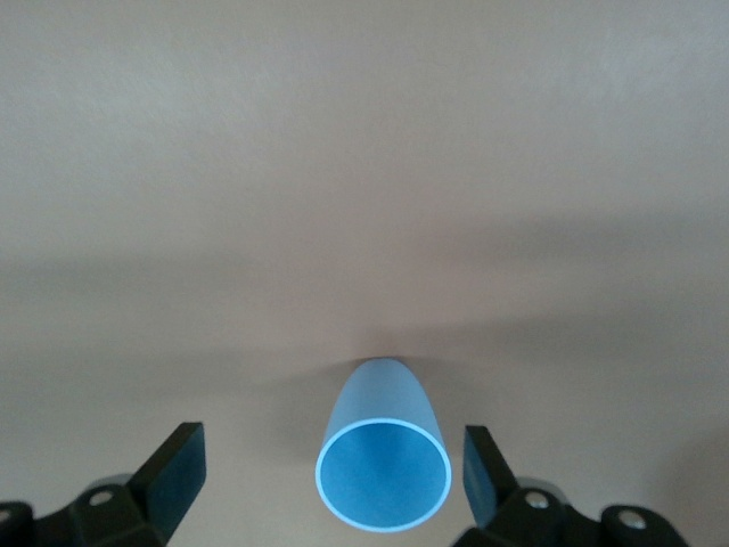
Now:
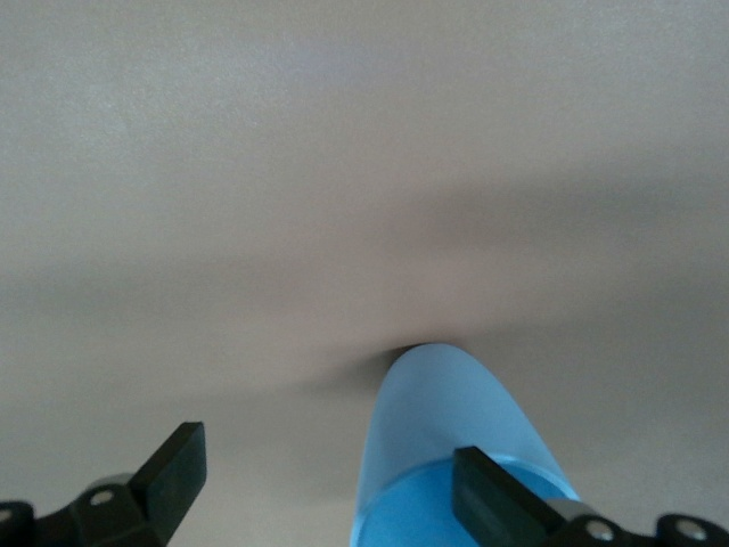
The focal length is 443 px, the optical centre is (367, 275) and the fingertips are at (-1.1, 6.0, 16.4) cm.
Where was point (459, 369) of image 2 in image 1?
[403, 380]
